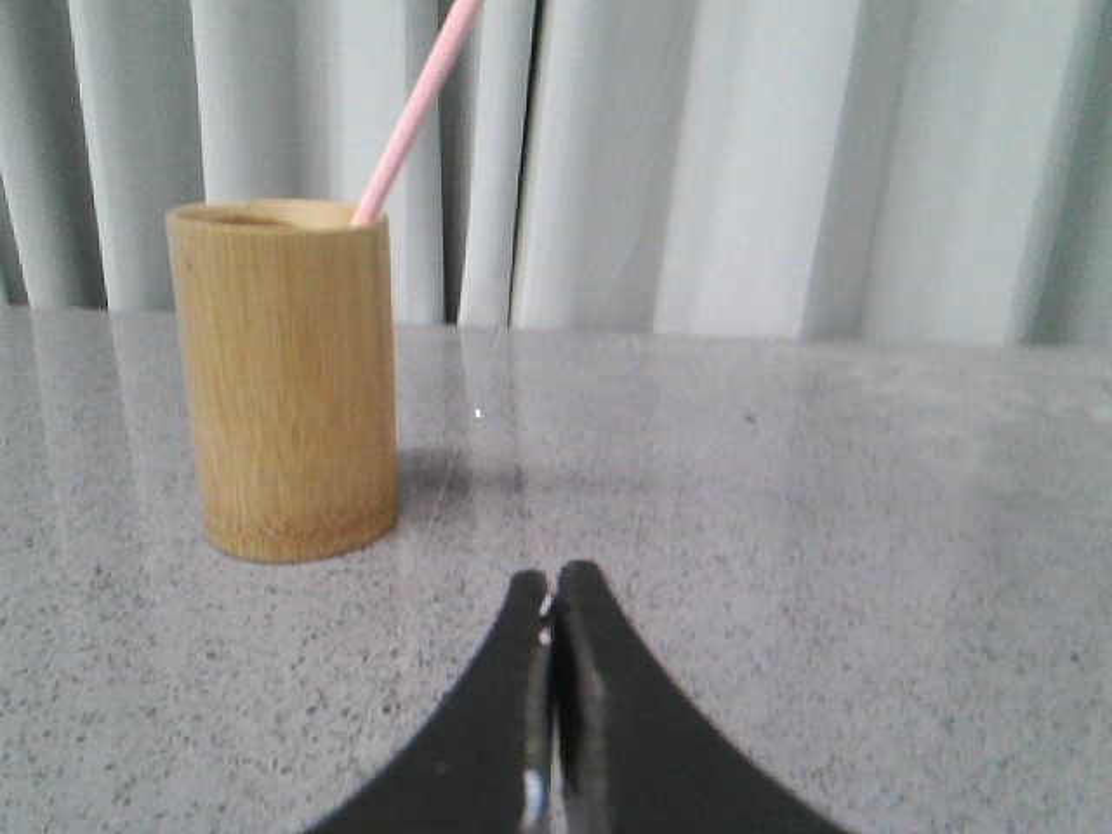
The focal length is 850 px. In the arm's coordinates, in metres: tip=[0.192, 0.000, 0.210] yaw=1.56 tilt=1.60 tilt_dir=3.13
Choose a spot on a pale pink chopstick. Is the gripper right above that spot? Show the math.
Pale pink chopstick: pixel (414, 113)
Going straight down, the gripper lands: below the picture
Error right in the picture: about -0.052 m
Error up in the picture: about 0.222 m
Picture right, in the arm's axes = (cos(yaw), sin(yaw)) = (cos(1.56), sin(1.56)) = (0.011, 1.000)
Picture up, in the arm's axes = (-sin(yaw), cos(yaw)) = (-1.000, 0.011)
Move = error right * picture right + error up * picture up = -0.052 * (0.011, 1.000) + 0.222 * (-1.000, 0.011) = (-0.223, -0.050) m
Target = tip + move = (0.192, 0.000) + (-0.223, -0.050) = (-0.031, -0.050) m
Distance to move = sqrt((-0.223)^2 + (-0.050)^2) = 0.229 m
Lined up (within 0.02 m)? 0.229 >= 0.02, so no
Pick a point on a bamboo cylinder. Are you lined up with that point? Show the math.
Bamboo cylinder: pixel (291, 376)
Going straight down, the gripper lands: below the picture
Error right in the picture: about -0.100 m
Error up in the picture: about 0.195 m
Picture right, in the arm's axes = (cos(yaw), sin(yaw)) = (cos(1.56), sin(1.56)) = (0.011, 1.000)
Picture up, in the arm's axes = (-sin(yaw), cos(yaw)) = (-1.000, 0.011)
Move = error right * picture right + error up * picture up = -0.100 * (0.011, 1.000) + 0.195 * (-1.000, 0.011) = (-0.196, -0.098) m
Target = tip + move = (0.192, 0.000) + (-0.196, -0.098) = (-0.004, -0.098) m
Distance to move = sqrt((-0.196)^2 + (-0.098)^2) = 0.219 m
Lined up (within 0.02 m)? 0.219 >= 0.02, so no
